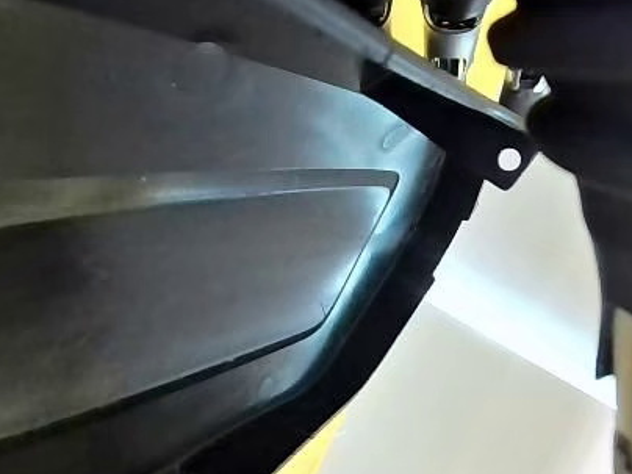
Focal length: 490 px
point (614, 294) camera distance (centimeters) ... 7.0
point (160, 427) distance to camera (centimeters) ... 10.6
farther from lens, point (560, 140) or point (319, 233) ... point (319, 233)
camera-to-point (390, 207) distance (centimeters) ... 14.8
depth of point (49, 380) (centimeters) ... 8.0
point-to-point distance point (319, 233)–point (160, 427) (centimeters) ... 5.3
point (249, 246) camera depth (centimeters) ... 10.2
